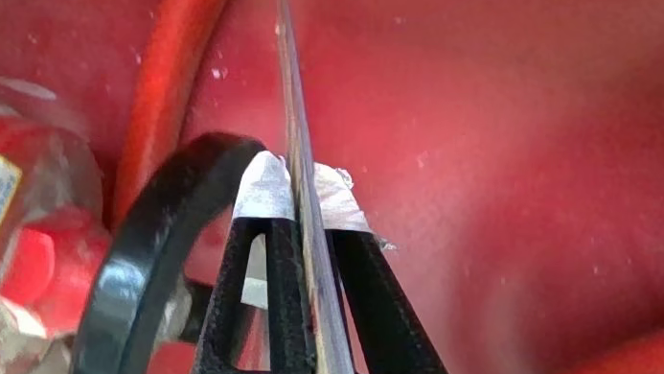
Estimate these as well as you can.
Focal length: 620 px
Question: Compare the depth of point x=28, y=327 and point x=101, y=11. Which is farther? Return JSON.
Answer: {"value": "point x=101, y=11"}

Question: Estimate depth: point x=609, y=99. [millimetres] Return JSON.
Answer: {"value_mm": 196}

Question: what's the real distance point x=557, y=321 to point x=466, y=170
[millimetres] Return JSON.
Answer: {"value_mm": 73}

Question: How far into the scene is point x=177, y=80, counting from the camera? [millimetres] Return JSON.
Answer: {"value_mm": 213}

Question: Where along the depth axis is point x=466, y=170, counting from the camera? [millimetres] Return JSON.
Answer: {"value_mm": 222}

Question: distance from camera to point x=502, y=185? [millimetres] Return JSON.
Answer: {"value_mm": 222}

